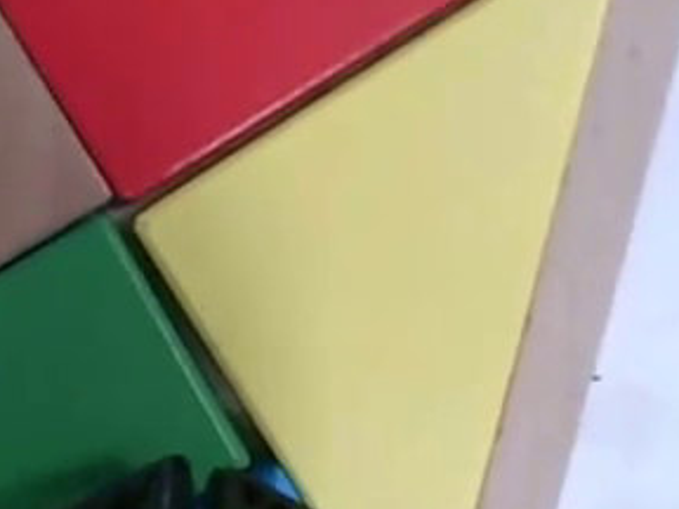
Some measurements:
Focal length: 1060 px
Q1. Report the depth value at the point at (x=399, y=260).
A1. Approximately 12.5 centimetres.

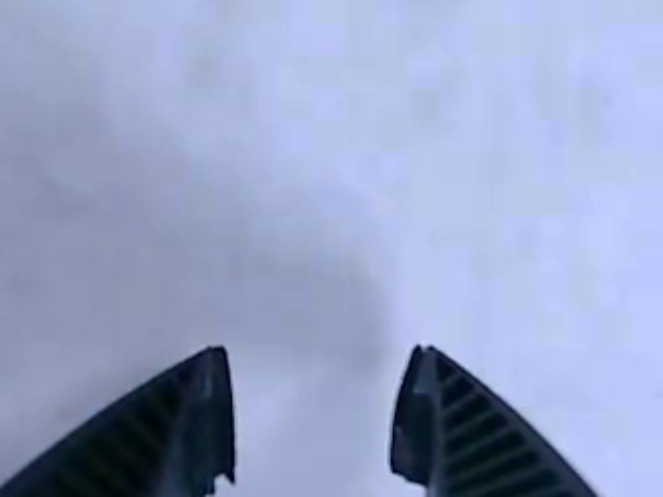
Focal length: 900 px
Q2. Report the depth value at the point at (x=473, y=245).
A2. Approximately 13.6 centimetres.

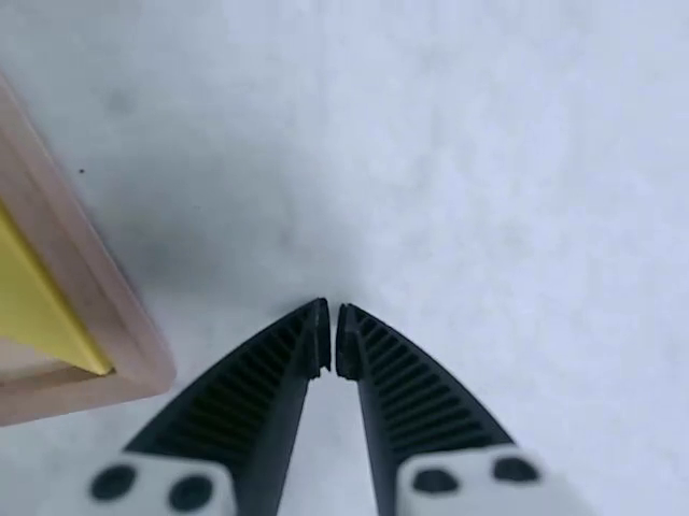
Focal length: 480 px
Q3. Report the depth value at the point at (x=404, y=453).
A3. Approximately 8.1 centimetres.

